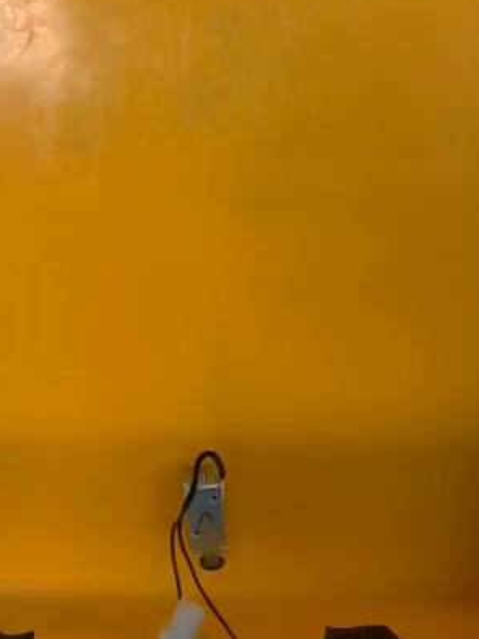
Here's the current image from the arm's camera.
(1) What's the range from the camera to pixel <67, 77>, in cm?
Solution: Depth: 13.7 cm.
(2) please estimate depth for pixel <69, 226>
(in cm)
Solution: The depth is 14.8 cm.
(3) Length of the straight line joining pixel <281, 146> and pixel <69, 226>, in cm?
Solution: 5.2 cm or so.
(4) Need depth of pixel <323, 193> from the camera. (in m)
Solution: Approximately 0.150 m.
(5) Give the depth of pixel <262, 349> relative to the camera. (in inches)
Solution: Looks like 6.4 in.
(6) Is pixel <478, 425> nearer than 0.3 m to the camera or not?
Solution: yes
